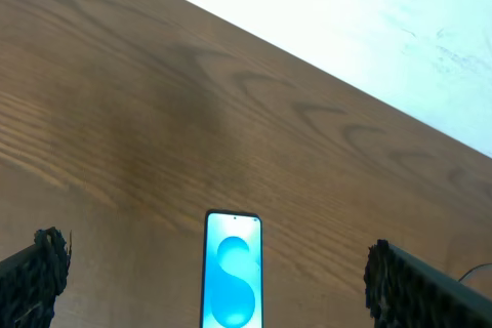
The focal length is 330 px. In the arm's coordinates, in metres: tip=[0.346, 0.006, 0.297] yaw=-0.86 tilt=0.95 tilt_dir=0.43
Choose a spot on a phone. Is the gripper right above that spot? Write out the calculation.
Phone: at (231, 290)
Spot straight below the gripper: (111, 287)
Offset right in the image ≈ 0.134 m
Offset up in the image ≈ -0.001 m
Image right, in the arm's axes = (cos(yaw), sin(yaw)) = (cos(-0.86), sin(-0.86)) = (0.652, -0.758)
Image up, in the arm's axes = (-sin(yaw), cos(yaw)) = (0.758, 0.652)
Move = offset right × image right + offset up × image up = 0.134 × (0.652, -0.758) + (-0.001) × (0.758, 0.652) = (0.087, -0.102) m
New position = tip + move = (0.346, 0.006) + (0.087, -0.102) = (0.433, -0.096) m
Length of the move = √(0.087² + (-0.102)²) = 0.134 m
Lined up (within 0.02 m)? 0.134 ≥ 0.02, so no
